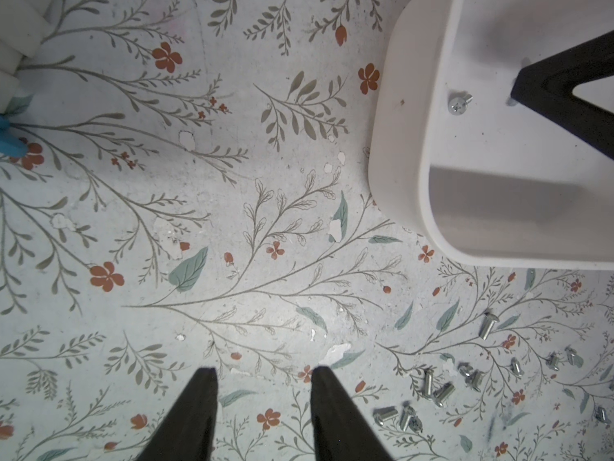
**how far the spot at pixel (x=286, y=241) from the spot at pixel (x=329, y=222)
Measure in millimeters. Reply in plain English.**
The distance of the spot at pixel (x=286, y=241) from the spot at pixel (x=329, y=222) is about 34 millimeters.

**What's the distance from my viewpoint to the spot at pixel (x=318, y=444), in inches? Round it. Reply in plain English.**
The spot at pixel (x=318, y=444) has a depth from the camera of 4 inches.

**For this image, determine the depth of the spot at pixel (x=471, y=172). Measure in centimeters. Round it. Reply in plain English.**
The spot at pixel (x=471, y=172) appears at a camera distance of 23 centimeters.

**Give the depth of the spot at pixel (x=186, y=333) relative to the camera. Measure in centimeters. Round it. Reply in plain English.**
The spot at pixel (x=186, y=333) has a depth from the camera of 18 centimeters.

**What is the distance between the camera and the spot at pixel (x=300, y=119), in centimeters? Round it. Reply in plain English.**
The camera is separated from the spot at pixel (x=300, y=119) by 18 centimeters.

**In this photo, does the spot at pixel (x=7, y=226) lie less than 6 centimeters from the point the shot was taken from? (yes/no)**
no

